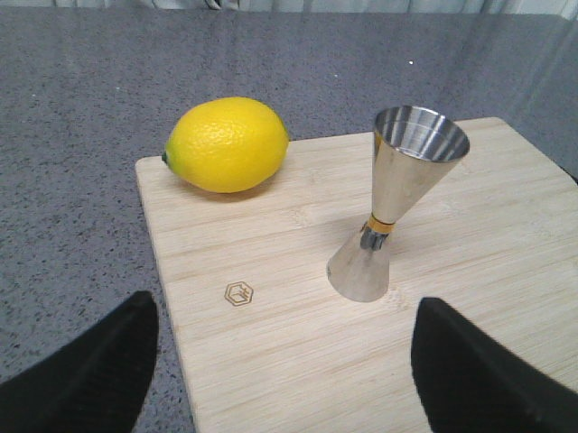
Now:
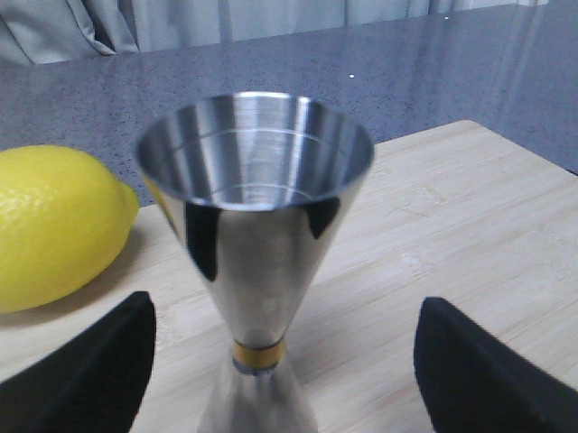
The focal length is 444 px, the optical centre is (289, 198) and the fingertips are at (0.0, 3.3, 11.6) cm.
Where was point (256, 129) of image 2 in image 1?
[416, 124]
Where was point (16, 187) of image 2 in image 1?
[245, 123]
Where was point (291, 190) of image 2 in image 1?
[420, 153]
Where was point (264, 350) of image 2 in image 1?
[386, 225]
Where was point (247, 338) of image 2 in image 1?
[384, 216]
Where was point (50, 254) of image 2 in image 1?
[255, 164]
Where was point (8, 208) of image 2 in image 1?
[241, 135]
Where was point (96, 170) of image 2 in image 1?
[277, 119]
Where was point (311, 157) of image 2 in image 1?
[436, 143]
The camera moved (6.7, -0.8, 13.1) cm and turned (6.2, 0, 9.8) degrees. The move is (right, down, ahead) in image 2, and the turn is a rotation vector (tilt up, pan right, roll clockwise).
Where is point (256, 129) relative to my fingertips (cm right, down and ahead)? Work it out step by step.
In image 1: (416, 124)
Lens distortion: small
Without the rotation = (416, 124) rotated by (-6.2, 0, -9.8) degrees = (404, 152)
Disparity in x = 404 - 256 = 148 px
Pixels from centre = 404 - 289 = 115 px
Depth = (focal length · move right - pixels from centre · move ahead) / disparity = (444 · 6.7 - 115 · 13.1) / 148 = (2974.8 - 1506.5) / 148 = 1468.3 / 148 = 9.9 cm
Right of the camera = (x - centre x) · depth / focal length = (256 - 289) · 9.9 / 444 = -0.7 cm
Down from the camera = (y - centre y) · depth / focal length = (129 - 198) · 9.9 / 444 = -1.5 cm
From the fingertips = (right, down, depth) - fingertips = (-0.7, -1.5, 9.9) - (0.0, 3.3, 11.6) = (-0.7, -4.8, -1.7) cm
Between the fingers? no
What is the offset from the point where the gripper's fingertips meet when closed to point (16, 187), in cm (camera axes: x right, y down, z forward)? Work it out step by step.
In image 1: (245, 123)
Lens distortion: small
Without the rotation = (245, 123) rotated by (-6.2, 0, -9.8) degrees = (238, 180)
Disparity in x = 238 - 16 = 222 px
Pixels from centre = 238 - 289 = -51 px
Depth = (focal length · move right - pixels from centre · move ahead) / disparity = (444 · 6.7 - (-51) · 13.1) / 222 = (2974.8 - (-668.1)) / 222 = 3642.9 / 222 = 16.4 cm
Right of the camera ≈ -9.9 cm
Down from the camera ≈ -0.4 cm
From the fingertips = (right, down, depth) - fingertips = (-9.9, -0.4, 16.4) - (0.0, 3.3, 11.6) = (-9.9, -3.7, 4.8) cm
Between the fingers? no
